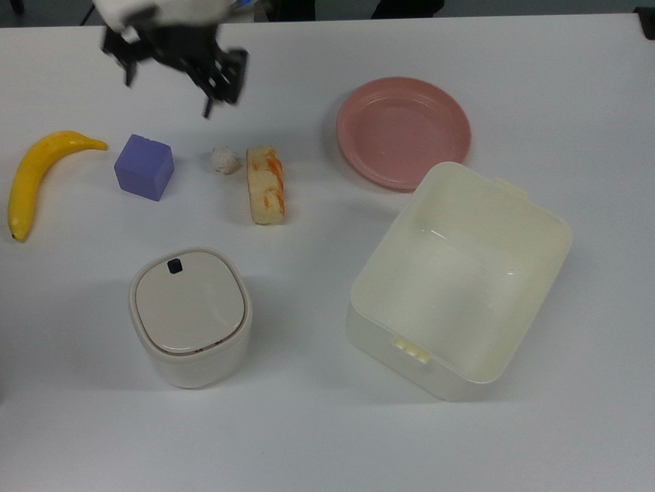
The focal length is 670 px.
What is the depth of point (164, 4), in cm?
55.4
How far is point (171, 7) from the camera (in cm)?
55.9
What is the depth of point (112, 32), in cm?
66.6
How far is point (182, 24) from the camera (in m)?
0.589
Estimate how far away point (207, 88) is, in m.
0.694
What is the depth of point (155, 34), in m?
0.612
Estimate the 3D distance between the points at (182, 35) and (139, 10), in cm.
5.9
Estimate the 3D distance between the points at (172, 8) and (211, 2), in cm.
3.4
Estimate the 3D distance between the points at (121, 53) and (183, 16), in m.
0.129
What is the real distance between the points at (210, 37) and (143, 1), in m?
0.096
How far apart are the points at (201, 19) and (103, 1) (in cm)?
9.3
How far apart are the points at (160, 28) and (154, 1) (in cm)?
5.3
